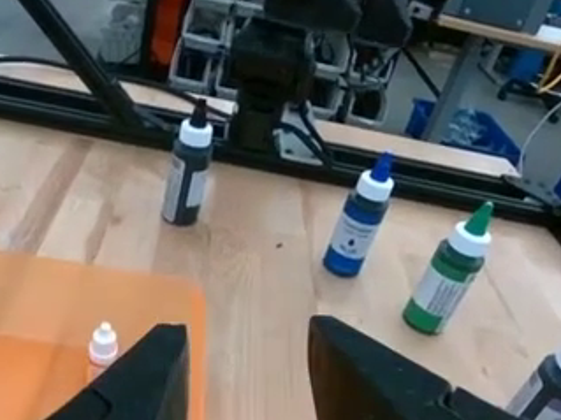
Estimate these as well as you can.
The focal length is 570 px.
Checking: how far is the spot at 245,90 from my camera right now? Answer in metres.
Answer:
0.621 m
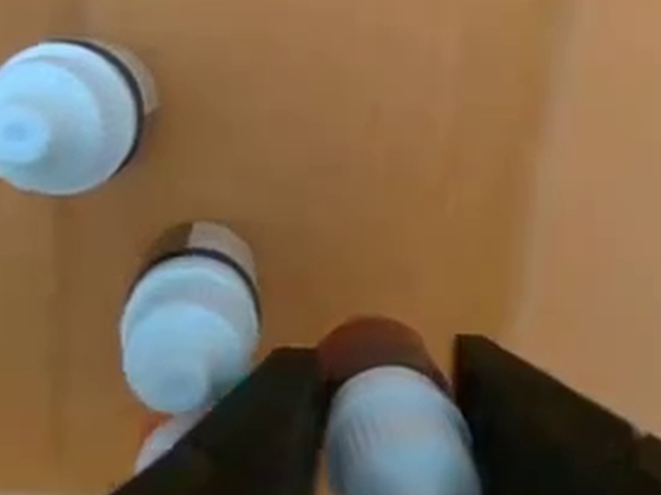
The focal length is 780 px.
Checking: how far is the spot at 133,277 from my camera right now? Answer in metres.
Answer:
0.123 m
